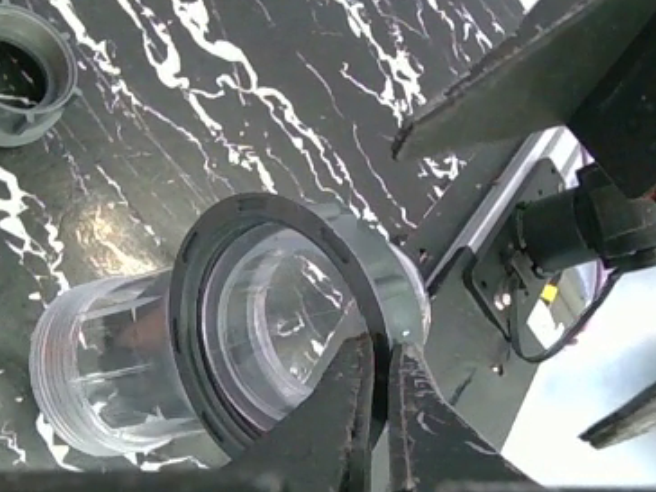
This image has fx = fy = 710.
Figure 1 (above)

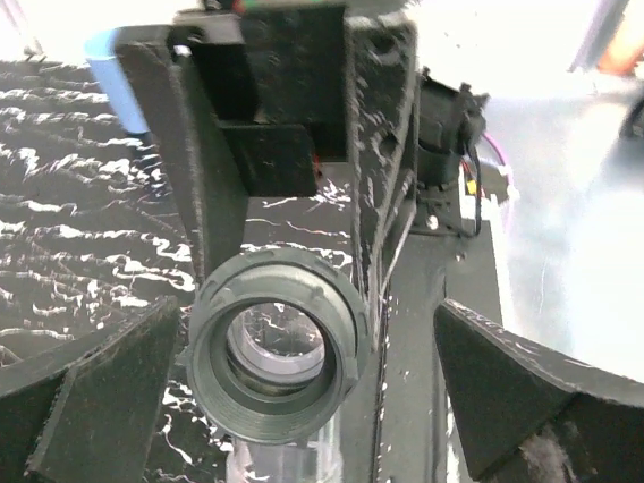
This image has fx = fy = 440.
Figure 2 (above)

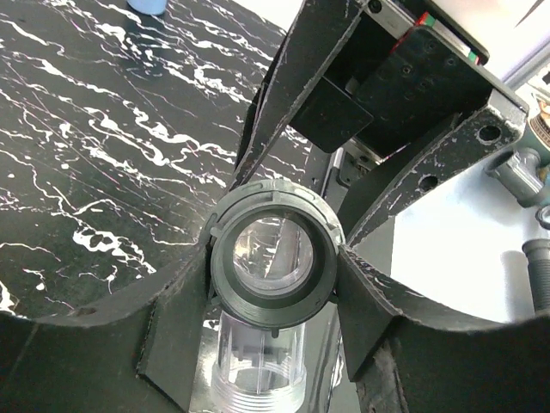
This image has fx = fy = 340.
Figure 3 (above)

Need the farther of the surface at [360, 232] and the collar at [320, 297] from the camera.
The surface at [360, 232], it's more distant.

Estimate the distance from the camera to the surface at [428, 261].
About 499 millimetres.

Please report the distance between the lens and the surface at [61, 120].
About 393 millimetres.

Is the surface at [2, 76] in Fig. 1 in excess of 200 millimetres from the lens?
yes

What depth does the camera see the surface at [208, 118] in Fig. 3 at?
It's 482 millimetres away.

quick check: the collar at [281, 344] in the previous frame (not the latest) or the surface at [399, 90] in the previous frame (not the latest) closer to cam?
I'd say the surface at [399, 90] in the previous frame (not the latest).

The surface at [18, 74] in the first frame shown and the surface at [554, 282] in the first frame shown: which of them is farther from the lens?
The surface at [554, 282] in the first frame shown.

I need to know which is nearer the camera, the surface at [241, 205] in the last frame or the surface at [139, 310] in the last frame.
Looks like the surface at [139, 310] in the last frame.

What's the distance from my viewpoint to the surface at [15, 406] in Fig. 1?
The surface at [15, 406] in Fig. 1 sits about 308 millimetres away.

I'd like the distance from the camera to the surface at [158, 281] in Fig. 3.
Maybe 99 millimetres.

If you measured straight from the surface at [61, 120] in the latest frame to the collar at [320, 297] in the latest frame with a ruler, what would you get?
About 400 millimetres, straight-line.

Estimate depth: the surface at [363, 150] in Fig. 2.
Roughly 158 millimetres.

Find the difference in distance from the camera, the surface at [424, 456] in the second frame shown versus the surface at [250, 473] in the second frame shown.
By about 189 millimetres.

